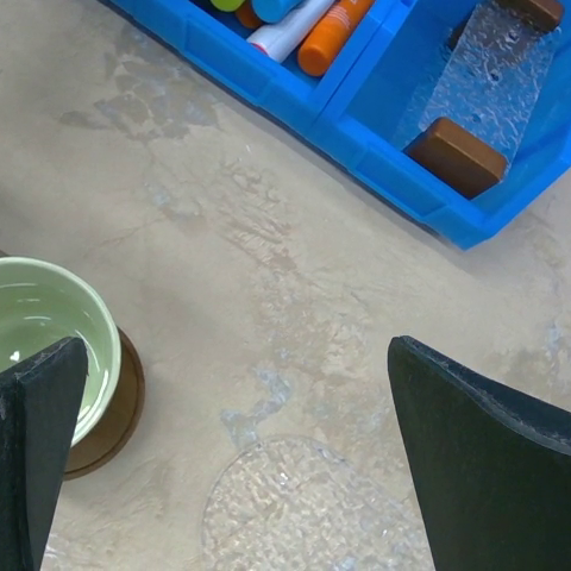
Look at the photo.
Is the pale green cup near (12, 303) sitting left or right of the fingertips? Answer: Left
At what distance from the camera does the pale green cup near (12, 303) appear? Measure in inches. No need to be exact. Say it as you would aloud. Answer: Ten inches
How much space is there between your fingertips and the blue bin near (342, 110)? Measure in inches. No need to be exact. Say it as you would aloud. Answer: Ten inches
